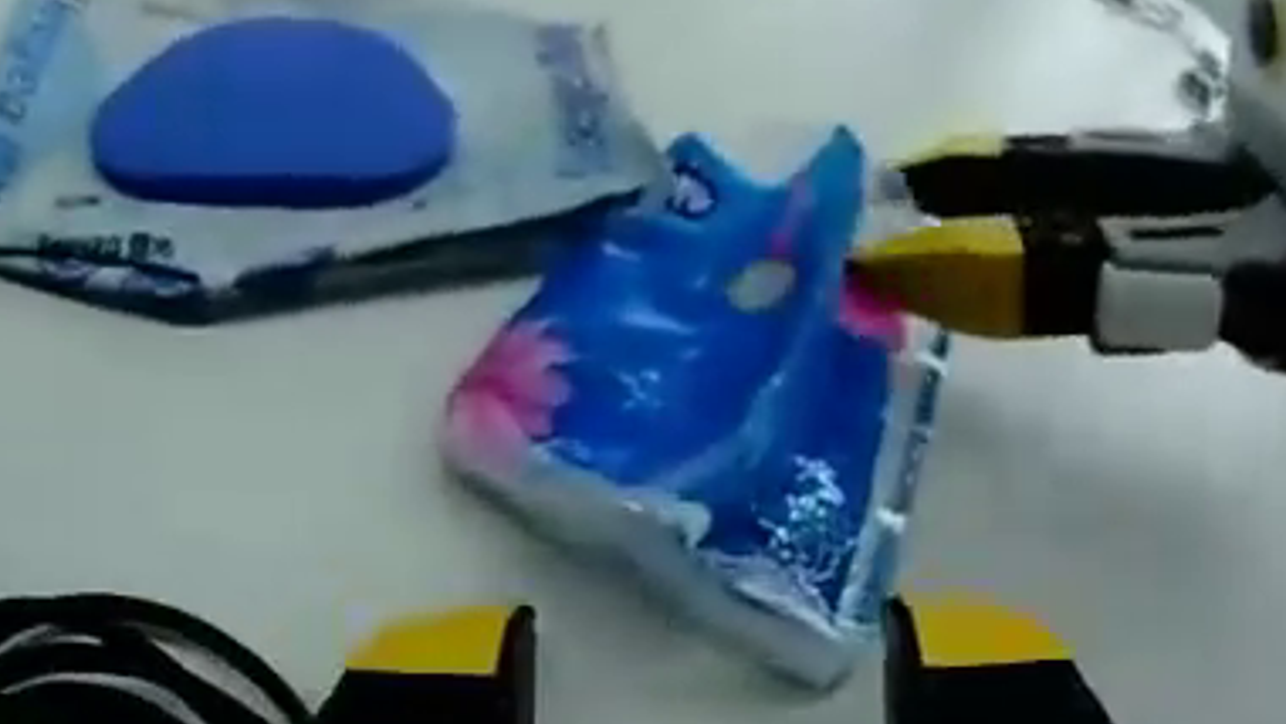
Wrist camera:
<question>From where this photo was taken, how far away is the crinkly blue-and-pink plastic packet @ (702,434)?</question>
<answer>about 5.8 inches</answer>
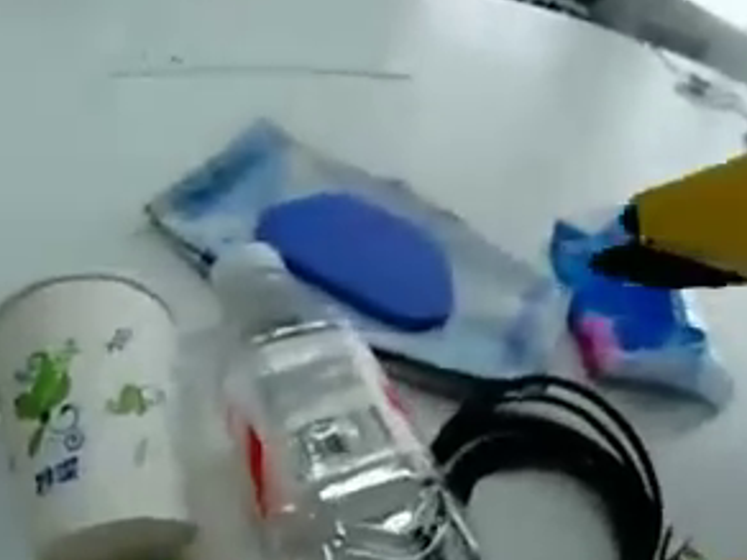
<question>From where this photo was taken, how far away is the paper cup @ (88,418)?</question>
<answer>about 5.1 inches</answer>
